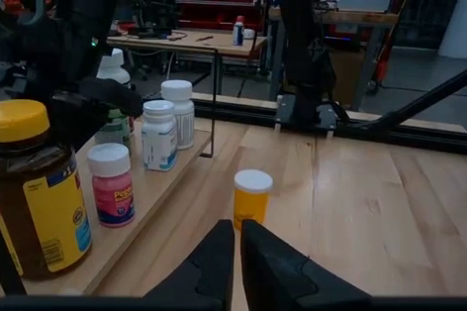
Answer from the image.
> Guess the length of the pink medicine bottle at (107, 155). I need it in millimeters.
83mm.
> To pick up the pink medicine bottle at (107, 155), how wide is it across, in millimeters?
35mm.
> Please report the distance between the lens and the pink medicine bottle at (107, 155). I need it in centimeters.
29.4cm.
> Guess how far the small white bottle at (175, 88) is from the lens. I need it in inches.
17.3in.
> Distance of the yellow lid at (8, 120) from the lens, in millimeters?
209mm.
